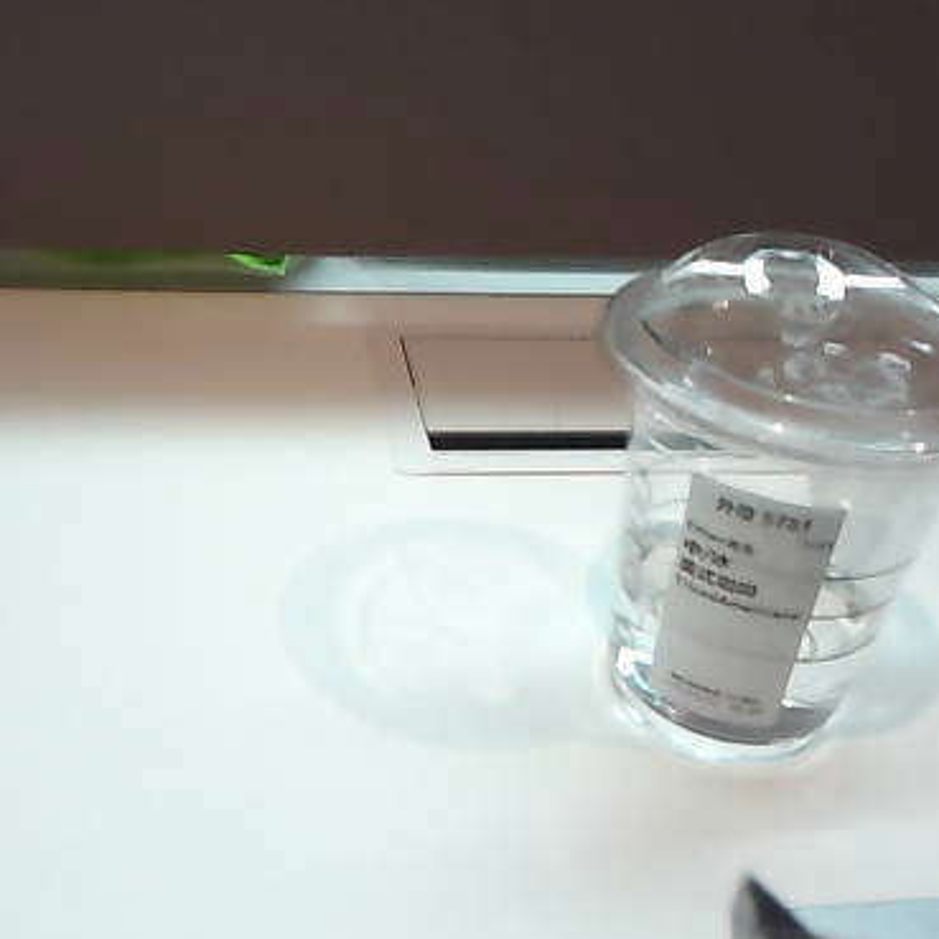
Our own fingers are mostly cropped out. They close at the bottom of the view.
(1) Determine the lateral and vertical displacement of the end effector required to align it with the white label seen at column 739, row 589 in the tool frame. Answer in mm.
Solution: right: 86, down: 70
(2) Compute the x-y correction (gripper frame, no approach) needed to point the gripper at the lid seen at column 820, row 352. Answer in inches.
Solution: right: 4.0, down: 0.8
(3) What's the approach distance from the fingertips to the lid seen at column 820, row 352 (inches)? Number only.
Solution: 6.6
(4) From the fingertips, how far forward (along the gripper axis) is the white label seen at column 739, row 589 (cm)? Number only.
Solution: 14.8
